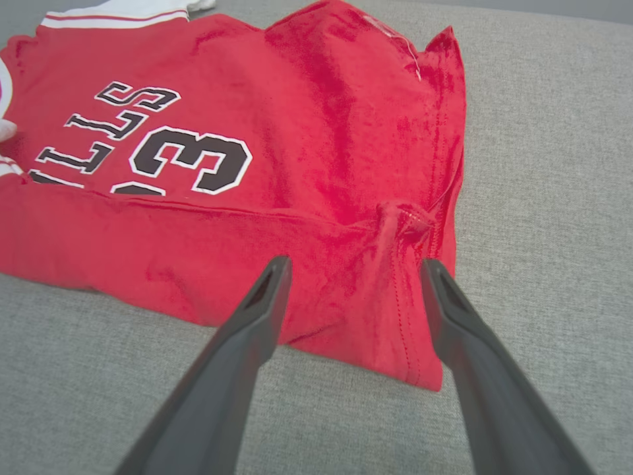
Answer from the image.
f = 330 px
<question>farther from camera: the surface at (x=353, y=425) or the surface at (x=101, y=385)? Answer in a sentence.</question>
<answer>Measured from the camera, the farther of the surface at (x=353, y=425) and the surface at (x=101, y=385) is the surface at (x=101, y=385).</answer>
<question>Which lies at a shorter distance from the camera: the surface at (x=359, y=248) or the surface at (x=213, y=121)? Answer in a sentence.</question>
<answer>For the surface at (x=359, y=248) versus the surface at (x=213, y=121), closer to the camera is the surface at (x=359, y=248).</answer>
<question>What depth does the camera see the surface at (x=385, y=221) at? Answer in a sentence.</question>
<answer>Looking through the camera, the surface at (x=385, y=221) is about 15.7 centimeters away.</answer>
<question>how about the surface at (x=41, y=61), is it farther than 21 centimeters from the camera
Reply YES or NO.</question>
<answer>YES</answer>
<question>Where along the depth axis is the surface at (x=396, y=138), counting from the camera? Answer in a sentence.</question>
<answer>The z-distance from the camera to the surface at (x=396, y=138) is 21.0 centimeters.</answer>
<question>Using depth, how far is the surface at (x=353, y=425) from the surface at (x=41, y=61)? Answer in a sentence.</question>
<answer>The surface at (x=353, y=425) and the surface at (x=41, y=61) sit about 39.2 centimeters from each other.</answer>
